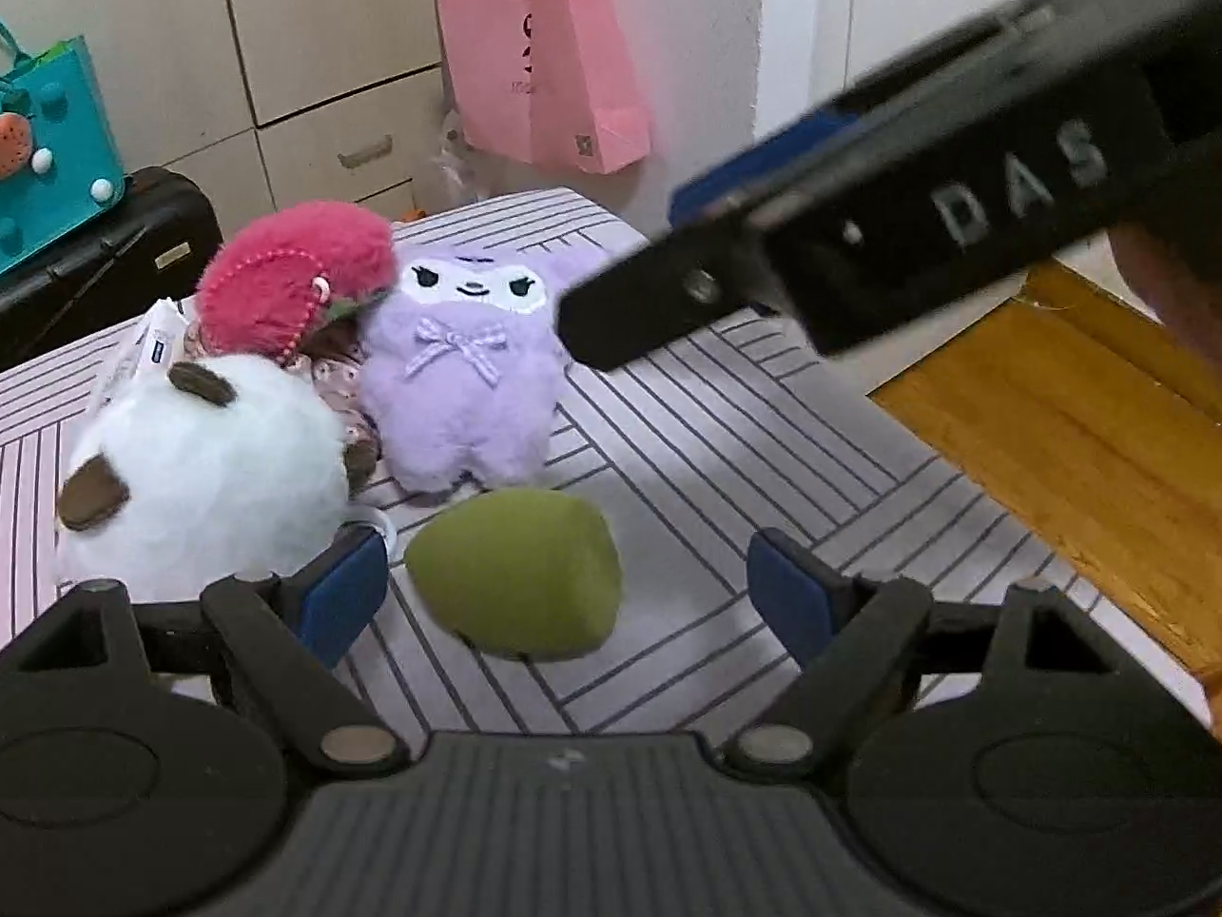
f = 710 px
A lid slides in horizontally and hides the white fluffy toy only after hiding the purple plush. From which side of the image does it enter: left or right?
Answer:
right
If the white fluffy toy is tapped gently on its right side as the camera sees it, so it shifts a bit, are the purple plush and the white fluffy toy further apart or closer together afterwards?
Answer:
further apart
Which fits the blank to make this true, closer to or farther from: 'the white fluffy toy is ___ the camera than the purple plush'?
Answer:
closer to
